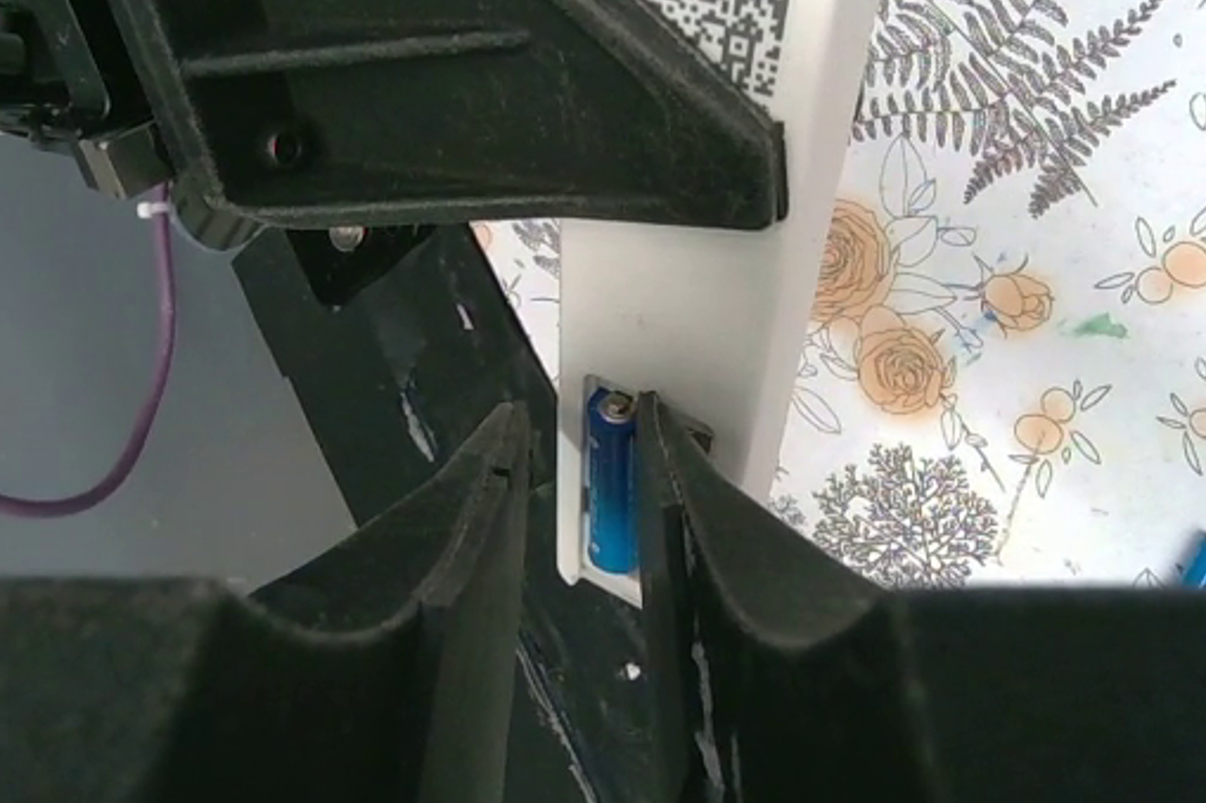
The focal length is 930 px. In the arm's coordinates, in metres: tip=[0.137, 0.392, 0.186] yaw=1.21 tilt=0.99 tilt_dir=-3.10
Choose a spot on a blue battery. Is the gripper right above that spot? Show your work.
Blue battery: at (607, 410)
Where the gripper would land: (597, 418)
Error right in the picture ≈ 0.002 m
Error up in the picture ≈ 0.002 m
Picture right, in the arm's axes = (cos(yaw), sin(yaw)) = (cos(1.21), sin(1.21)) = (0.353, 0.936)
Picture up, in the arm's axes = (-sin(yaw), cos(yaw)) = (-0.936, 0.353)
Move = error right * picture right + error up * picture up = 0.002 * (0.353, 0.936) + 0.002 * (-0.936, 0.353) = (-0.001, 0.003) m
Goal = tip + move = (0.137, 0.392) + (-0.001, 0.003) = (0.136, 0.395) m
Distance to move = sqrt((-0.001)^2 + 0.003^2) = 0.003 m
Lined up (within 0.02 m)? 0.003 < 0.02, so yes
